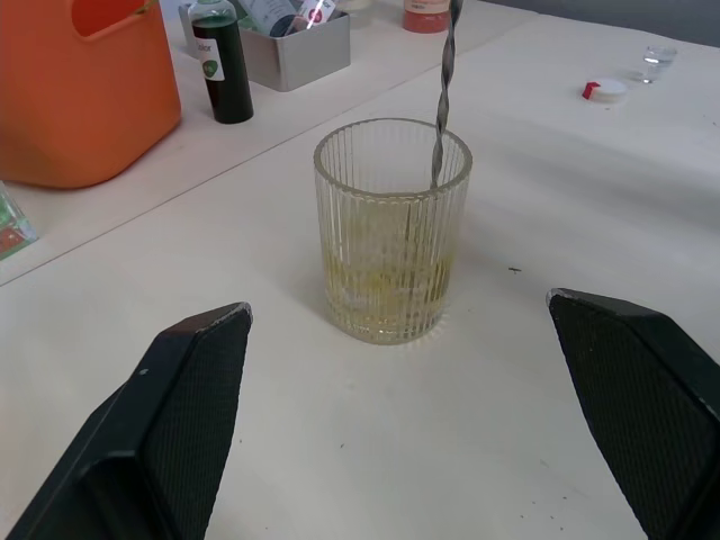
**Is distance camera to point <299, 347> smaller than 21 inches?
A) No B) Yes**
B

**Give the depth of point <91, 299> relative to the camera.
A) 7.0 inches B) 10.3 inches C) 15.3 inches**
B

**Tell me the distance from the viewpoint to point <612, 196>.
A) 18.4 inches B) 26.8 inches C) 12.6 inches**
C

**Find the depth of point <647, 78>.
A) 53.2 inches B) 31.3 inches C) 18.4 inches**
C

